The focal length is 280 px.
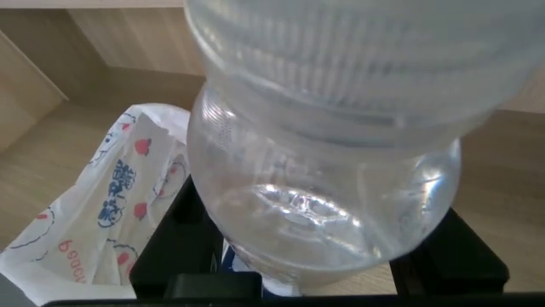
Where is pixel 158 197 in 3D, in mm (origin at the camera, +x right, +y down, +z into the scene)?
(-182, 71, 447)

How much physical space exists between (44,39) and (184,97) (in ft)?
1.138

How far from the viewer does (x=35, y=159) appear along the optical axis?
22.74 inches

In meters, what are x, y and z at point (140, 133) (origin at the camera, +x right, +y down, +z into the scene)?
(-0.210, -0.032, 0.445)

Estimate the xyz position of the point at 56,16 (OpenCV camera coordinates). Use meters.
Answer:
(-0.494, -0.313, 0.631)

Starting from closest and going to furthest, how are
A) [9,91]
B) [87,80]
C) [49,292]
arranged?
[49,292] → [9,91] → [87,80]

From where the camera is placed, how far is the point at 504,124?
1.406ft

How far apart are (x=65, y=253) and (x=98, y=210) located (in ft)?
0.213

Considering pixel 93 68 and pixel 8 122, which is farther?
pixel 93 68

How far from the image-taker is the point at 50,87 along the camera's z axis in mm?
668

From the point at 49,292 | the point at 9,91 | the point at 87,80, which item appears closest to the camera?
the point at 49,292

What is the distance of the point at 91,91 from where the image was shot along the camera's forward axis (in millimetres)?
705

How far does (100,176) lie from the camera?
0.400m

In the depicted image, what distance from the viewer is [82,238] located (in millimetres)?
375

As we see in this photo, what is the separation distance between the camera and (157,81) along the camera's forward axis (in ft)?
2.225

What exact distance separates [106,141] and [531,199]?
0.585 metres

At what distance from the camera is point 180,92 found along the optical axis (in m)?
0.631

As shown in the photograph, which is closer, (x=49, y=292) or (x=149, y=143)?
(x=49, y=292)

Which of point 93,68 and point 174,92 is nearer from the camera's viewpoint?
point 174,92

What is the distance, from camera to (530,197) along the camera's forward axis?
35.3 cm

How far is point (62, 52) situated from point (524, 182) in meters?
0.932

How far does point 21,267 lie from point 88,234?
0.077 metres

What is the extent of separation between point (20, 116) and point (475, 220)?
896 millimetres
